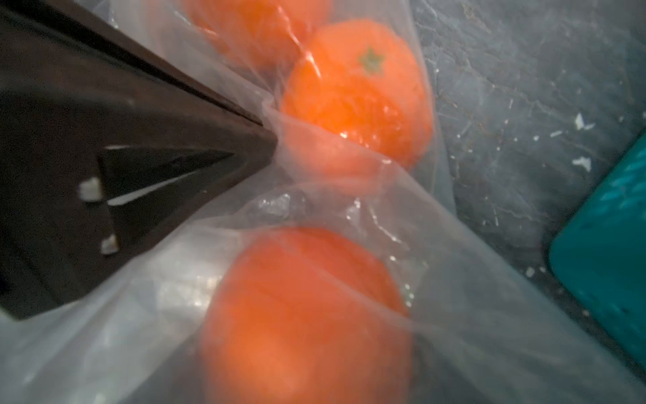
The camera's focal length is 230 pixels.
What is the distance between the camera and pixel [229, 108] in centimeters? Leave out the unit.
8.5
What is the distance between the camera and pixel [442, 24] in centimeters? Leave out the unit.
14.7
What is the distance between the camera and pixel [538, 393] in centimeters? Leave out the unit.
12.0
